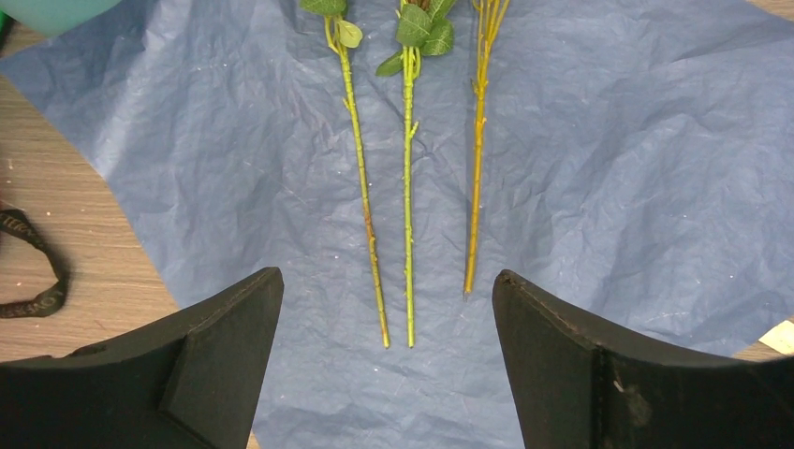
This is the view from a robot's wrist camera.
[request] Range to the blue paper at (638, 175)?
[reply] Roughly 12.4in
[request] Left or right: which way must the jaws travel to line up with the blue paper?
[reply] Right
